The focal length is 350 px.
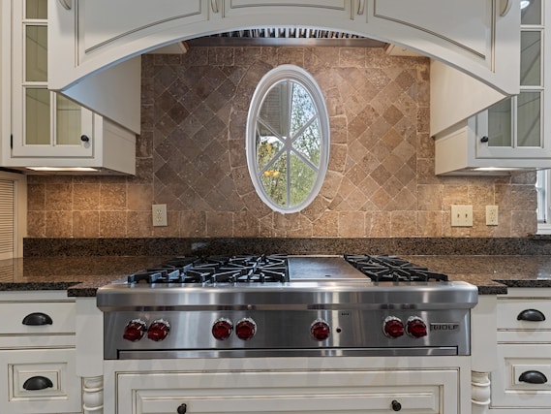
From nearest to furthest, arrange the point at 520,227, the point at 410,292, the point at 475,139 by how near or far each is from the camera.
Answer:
the point at 410,292, the point at 475,139, the point at 520,227

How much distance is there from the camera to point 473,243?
75.4 inches

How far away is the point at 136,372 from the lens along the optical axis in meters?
1.16

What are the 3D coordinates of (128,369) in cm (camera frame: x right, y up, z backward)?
(-48, -53, -116)

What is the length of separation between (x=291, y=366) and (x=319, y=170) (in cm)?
120

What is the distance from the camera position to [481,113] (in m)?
1.60

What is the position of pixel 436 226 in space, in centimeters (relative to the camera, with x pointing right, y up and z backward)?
(91, -11, -194)

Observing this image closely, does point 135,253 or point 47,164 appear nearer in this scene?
point 47,164

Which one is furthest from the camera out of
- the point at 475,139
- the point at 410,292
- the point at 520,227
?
the point at 520,227

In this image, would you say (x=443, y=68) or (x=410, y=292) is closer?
(x=410, y=292)

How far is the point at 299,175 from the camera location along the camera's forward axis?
2170 millimetres

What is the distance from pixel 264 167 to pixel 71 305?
1.26 m

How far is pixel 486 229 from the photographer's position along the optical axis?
1.93m

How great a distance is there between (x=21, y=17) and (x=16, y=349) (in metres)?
1.41

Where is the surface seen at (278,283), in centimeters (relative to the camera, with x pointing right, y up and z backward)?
(1, -26, -119)

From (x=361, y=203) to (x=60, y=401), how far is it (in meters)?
1.60

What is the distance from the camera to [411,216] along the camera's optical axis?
1.95m

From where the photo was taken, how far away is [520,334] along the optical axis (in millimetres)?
1248

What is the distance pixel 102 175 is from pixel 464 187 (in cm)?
202

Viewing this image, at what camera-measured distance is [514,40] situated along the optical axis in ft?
3.95

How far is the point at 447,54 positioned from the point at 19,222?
2.17 metres

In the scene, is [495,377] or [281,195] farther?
[281,195]

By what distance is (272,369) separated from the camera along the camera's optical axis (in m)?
1.15
